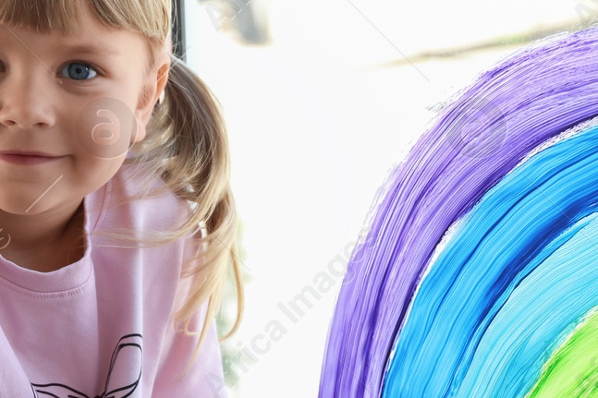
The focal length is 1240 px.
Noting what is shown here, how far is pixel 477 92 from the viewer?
81 cm

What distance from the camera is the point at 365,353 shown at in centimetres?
88

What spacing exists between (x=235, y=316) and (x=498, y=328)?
0.28m

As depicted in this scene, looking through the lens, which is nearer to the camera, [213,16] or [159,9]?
[159,9]

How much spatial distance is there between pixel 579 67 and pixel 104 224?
0.35 metres

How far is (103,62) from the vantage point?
2.51ft

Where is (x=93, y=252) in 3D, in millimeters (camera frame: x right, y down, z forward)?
(-146, 38, 885)

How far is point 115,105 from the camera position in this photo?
0.78 metres

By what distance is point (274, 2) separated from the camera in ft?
3.10

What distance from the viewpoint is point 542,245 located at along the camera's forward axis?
0.80 m

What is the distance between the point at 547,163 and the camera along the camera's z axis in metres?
0.78

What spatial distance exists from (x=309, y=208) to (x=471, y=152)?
0.18 meters

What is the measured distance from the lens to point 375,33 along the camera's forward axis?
0.87m

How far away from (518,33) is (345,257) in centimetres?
21

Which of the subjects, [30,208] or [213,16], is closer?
[30,208]

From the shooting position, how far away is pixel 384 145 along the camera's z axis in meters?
0.87

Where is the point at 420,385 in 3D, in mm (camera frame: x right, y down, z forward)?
(84, 129, 851)

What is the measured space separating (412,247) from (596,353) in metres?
0.14

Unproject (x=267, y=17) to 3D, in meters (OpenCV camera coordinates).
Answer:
(-0.02, -0.14, 0.95)

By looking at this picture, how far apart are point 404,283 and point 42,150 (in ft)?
0.86

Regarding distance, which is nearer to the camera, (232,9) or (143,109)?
(143,109)
